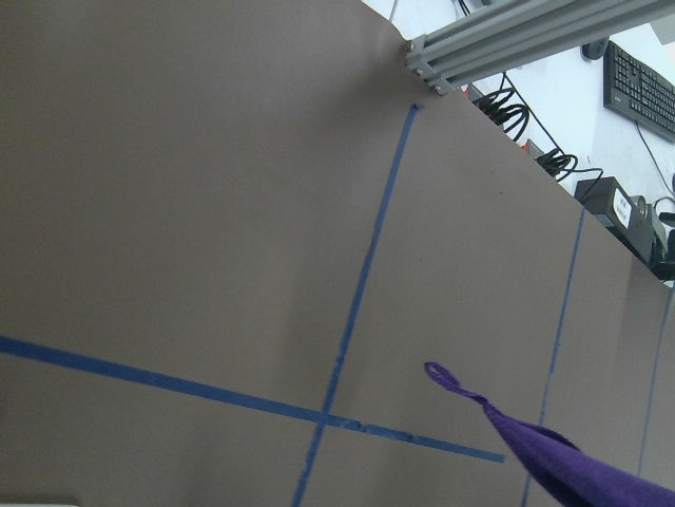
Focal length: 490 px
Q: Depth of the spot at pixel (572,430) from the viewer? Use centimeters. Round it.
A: 75 centimeters.
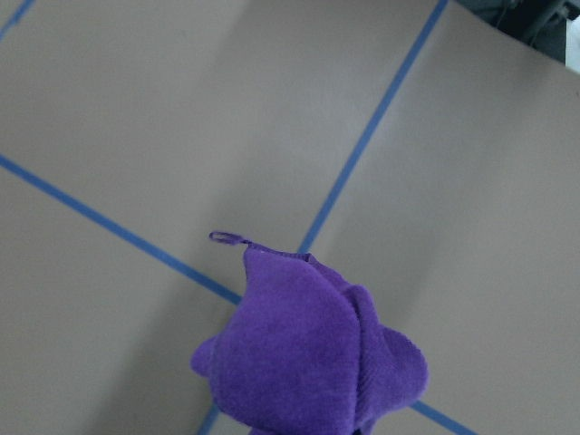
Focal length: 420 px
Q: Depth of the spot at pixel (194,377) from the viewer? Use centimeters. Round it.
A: 39 centimeters.
